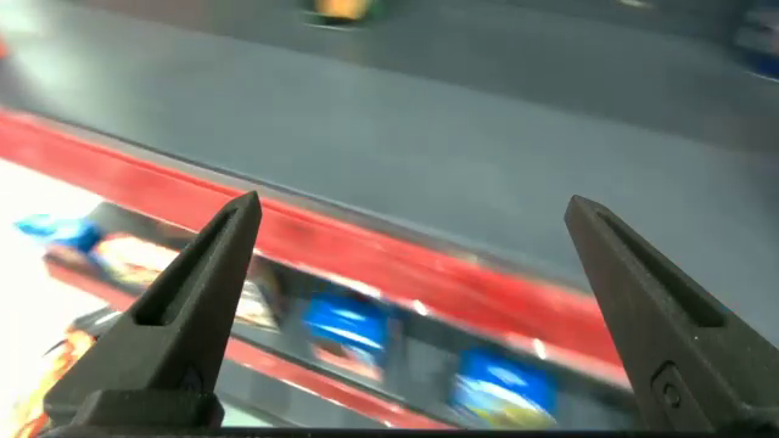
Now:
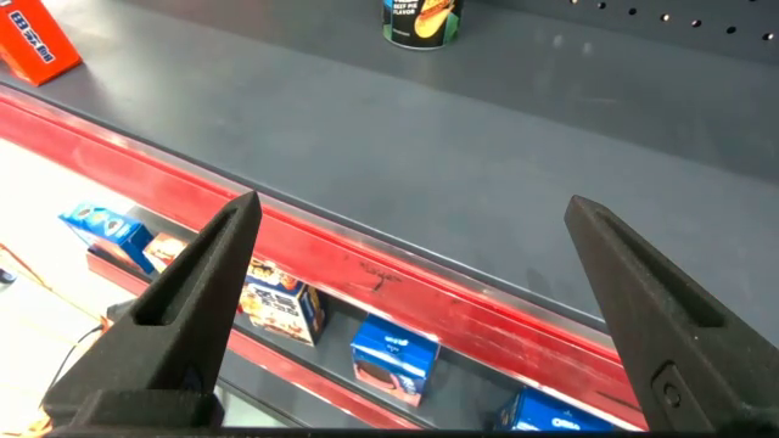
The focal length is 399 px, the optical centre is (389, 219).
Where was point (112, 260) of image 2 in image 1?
[68, 265]
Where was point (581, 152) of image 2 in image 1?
[488, 111]
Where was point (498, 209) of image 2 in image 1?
[409, 164]
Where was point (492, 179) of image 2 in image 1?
[404, 138]
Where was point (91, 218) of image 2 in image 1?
[39, 223]
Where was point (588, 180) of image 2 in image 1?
[493, 134]
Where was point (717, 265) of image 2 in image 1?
[601, 198]
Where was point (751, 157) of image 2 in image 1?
[638, 107]
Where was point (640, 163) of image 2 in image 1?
[541, 117]
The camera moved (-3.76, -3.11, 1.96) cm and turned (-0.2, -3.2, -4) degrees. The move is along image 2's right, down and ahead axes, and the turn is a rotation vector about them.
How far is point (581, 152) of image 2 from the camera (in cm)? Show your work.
Match in image 1: (488, 111)
Lens distortion: small
Corrected for the turn = (488, 111) rotated by (0.2, 3.2, 4) degrees = (520, 116)
Disparity in x = 520 − 581 = -61 px
Pixels from centre = 520 − 389 = 131 px
Depth = (focal length × move right − pixels from centre × move ahead) / disparity = (399 × (-3.76) − 131 × 1.96) / (-61) = (-1500.24 − 256.76) / (-61) = -1757 / (-61) = 28.8 cm
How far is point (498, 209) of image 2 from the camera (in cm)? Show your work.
Match in image 1: (409, 164)
Lens distortion: small
Corrected for the turn = (409, 164) rotated by (0.2, 3.2, 4) degrees = (435, 165)
Disparity in x = 435 − 498 = -63 px
Pixels from centre = 435 − 389 = 46 px
Depth = (focal length × move right − pixels from centre × move ahead) / disparity = (399 × (-3.76) − 46 × 1.96) / (-63) = (-1500.24 − 90.16) / (-63) = -1590.4 / (-63) = 25.2 cm
